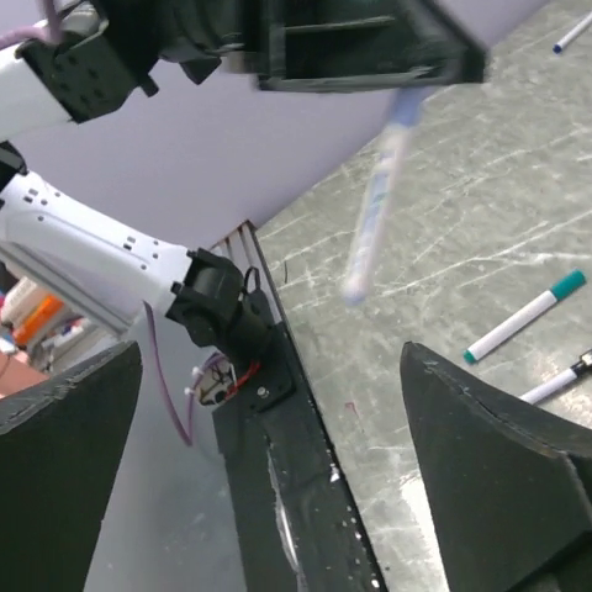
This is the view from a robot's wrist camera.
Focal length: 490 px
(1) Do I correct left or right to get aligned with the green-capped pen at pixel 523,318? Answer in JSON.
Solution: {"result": "right"}
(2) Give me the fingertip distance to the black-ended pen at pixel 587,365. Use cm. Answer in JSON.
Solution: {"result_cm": 32.0}
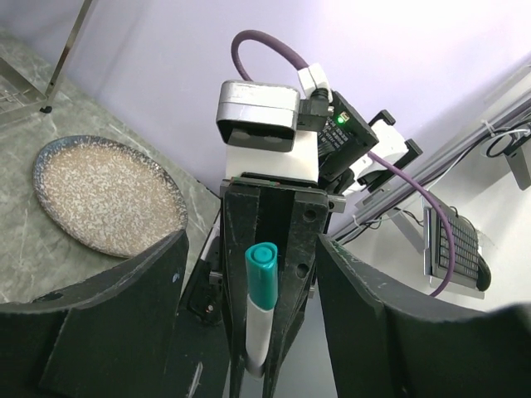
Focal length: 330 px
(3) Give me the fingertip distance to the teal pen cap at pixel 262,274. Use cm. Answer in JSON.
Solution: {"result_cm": 3.3}
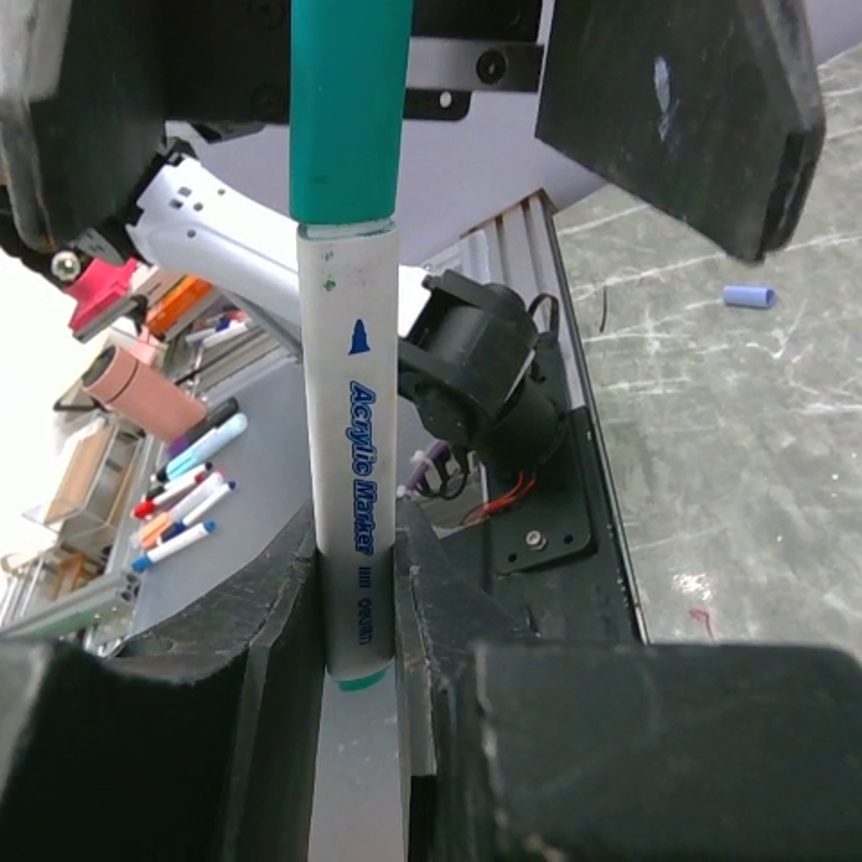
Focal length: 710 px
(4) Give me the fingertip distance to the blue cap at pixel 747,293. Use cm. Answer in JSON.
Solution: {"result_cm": 41.2}
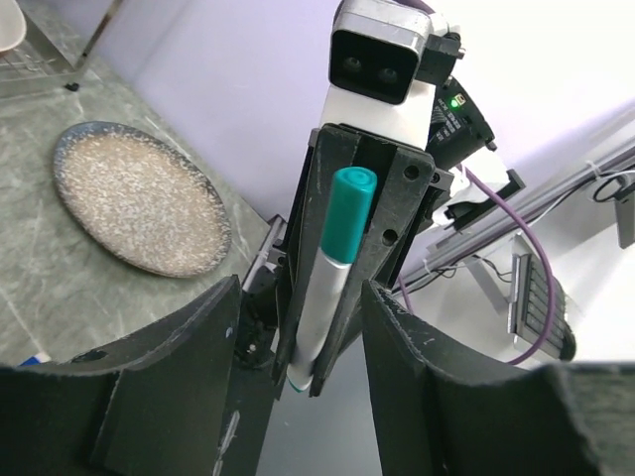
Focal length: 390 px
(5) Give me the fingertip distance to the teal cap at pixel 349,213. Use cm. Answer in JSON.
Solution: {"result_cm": 4.4}
